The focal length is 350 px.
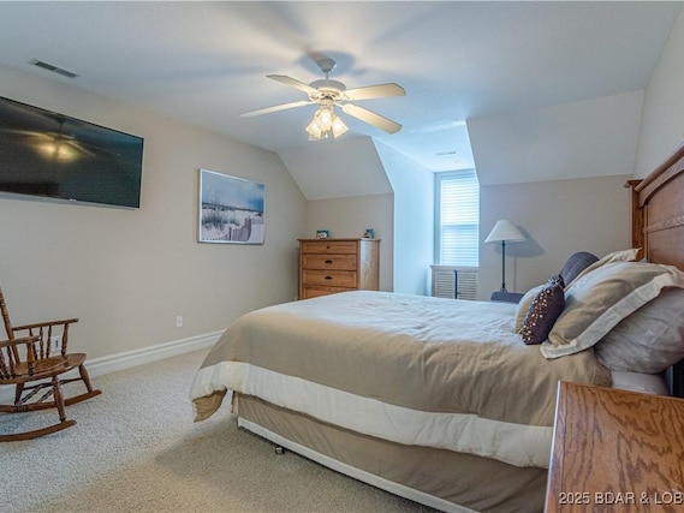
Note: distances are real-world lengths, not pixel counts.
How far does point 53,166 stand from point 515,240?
4.17 metres

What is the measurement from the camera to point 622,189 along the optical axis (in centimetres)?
344

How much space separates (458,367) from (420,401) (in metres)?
0.20

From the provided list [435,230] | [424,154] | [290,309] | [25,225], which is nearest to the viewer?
[290,309]

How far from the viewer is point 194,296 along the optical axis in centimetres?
381

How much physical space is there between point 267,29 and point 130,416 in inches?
100

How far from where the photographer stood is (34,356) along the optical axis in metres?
2.09

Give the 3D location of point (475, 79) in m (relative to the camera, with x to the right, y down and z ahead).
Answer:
(1.01, -1.34, 2.65)

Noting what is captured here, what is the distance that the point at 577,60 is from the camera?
2.35 meters

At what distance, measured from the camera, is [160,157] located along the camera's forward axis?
3.48m

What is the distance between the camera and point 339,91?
222cm

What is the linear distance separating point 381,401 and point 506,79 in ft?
8.28

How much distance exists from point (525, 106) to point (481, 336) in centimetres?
256

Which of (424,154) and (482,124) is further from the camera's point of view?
(424,154)

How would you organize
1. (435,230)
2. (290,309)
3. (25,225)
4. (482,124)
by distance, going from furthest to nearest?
(435,230), (482,124), (25,225), (290,309)

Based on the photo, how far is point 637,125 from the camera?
302 centimetres

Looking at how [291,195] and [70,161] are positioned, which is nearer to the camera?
[70,161]

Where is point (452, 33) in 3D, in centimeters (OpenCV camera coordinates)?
(66, -132, 207)

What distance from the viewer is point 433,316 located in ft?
6.62

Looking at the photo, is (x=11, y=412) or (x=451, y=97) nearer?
(x=11, y=412)

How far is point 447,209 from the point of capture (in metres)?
5.57

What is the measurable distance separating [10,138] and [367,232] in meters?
3.60

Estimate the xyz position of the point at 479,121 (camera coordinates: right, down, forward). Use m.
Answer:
(1.36, -1.33, 3.46)
